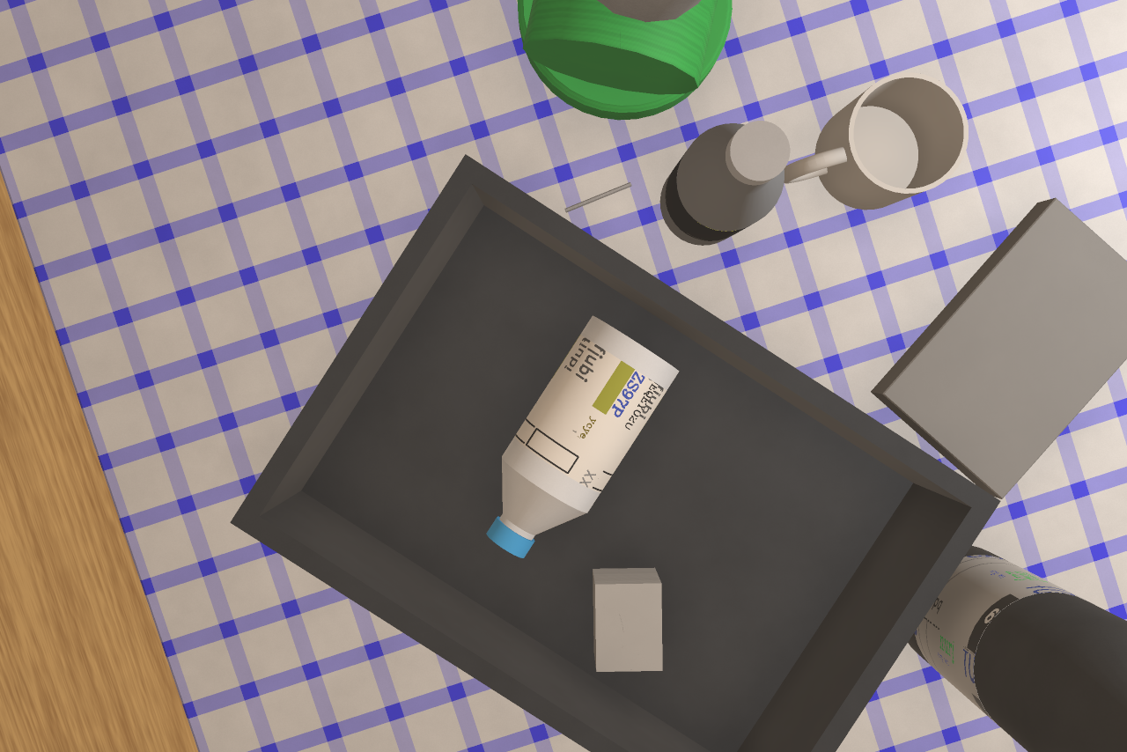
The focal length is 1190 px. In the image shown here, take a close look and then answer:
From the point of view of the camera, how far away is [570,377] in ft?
2.53

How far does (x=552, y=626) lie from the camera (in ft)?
2.73

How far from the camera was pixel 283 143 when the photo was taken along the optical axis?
2.702 ft

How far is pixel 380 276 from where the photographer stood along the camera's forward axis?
0.83m

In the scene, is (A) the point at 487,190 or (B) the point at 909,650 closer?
(A) the point at 487,190

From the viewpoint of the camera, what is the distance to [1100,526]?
2.742 ft

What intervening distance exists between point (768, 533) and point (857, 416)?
151 millimetres

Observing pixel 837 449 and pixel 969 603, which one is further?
pixel 837 449

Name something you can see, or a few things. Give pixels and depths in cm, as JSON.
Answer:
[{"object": "bottle", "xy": [725, 181], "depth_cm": 63.6}]

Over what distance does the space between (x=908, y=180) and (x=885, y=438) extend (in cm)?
20.9

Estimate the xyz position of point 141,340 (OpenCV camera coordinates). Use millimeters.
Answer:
(-292, -25, 828)

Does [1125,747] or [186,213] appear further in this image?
[186,213]

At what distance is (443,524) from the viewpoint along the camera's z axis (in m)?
0.83

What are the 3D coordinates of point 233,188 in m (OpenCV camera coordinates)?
(-0.228, -0.130, 0.824)

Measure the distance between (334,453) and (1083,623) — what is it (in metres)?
0.48

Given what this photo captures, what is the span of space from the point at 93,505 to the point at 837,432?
1214 millimetres

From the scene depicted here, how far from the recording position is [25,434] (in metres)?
1.67

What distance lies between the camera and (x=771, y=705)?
2.715 feet
